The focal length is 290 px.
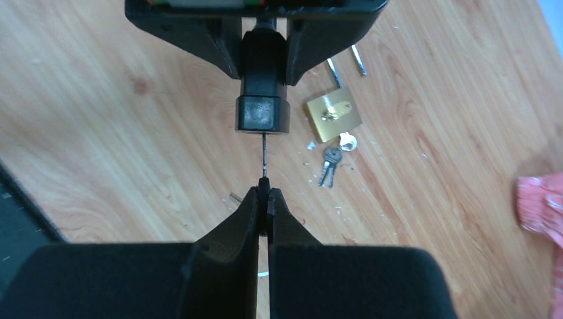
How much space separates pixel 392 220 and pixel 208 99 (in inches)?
9.75

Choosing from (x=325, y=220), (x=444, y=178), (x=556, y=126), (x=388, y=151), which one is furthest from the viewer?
(x=556, y=126)

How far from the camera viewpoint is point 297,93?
0.301 meters

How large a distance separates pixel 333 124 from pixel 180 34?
0.226 meters

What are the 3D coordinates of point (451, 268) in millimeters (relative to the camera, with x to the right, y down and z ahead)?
(223, 144, 366)

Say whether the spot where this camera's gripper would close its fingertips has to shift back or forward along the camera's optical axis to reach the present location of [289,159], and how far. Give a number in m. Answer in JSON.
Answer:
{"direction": "forward", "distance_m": 0.145}

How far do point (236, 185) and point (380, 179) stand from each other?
170mm

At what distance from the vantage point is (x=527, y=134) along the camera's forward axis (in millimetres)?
434

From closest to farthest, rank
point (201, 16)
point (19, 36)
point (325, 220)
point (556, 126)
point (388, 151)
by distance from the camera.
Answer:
point (201, 16) < point (19, 36) < point (325, 220) < point (388, 151) < point (556, 126)

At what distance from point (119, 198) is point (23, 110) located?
0.320ft

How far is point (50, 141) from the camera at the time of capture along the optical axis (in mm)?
224

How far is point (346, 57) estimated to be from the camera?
325mm

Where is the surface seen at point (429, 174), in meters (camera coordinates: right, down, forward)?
(0.192, 0.021, 0.361)

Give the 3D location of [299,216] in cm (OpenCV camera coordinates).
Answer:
(2.1, 6.0, 29.5)

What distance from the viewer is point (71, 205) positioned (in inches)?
8.94

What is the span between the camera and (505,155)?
414 mm

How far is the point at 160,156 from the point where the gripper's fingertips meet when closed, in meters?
0.144

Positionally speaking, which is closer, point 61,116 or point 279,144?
point 61,116

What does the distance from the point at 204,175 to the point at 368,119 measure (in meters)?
0.195

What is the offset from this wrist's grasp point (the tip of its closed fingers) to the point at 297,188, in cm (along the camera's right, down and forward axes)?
(2.5, 1.2, 14.7)

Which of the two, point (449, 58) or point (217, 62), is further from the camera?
point (449, 58)

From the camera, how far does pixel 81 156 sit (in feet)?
0.758

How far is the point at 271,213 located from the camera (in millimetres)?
105

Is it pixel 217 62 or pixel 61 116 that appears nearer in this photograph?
pixel 217 62

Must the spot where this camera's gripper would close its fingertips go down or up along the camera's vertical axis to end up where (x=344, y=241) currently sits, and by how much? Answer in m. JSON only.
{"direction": "down", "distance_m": 0.072}

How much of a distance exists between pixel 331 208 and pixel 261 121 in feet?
0.670

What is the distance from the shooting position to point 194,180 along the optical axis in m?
0.261
